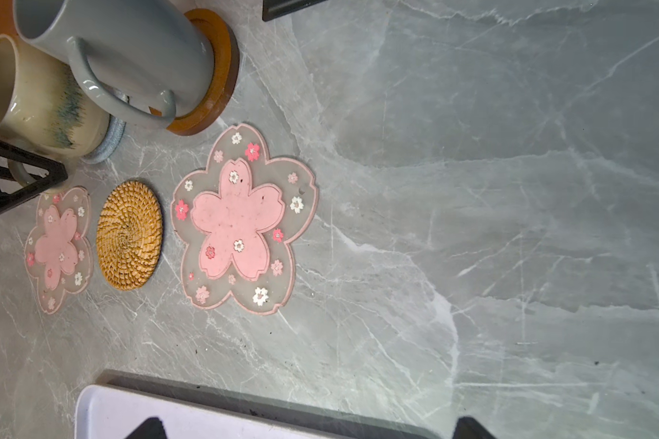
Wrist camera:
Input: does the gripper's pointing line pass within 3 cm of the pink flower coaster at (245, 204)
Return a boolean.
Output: false
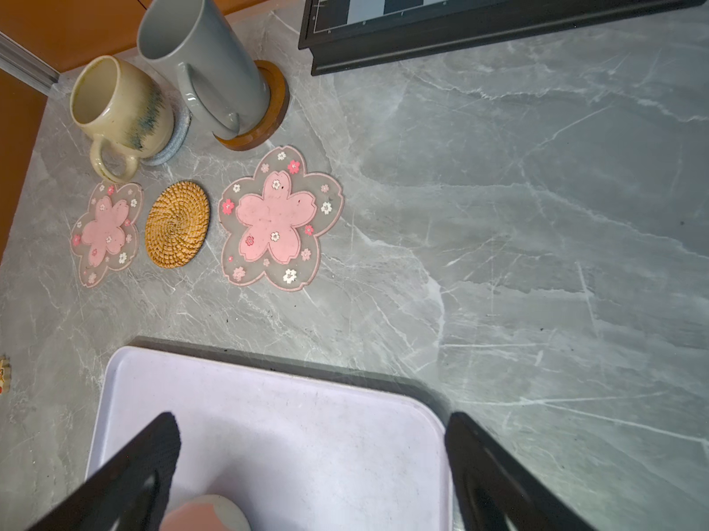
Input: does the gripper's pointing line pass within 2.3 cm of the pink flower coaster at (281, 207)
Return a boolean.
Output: false
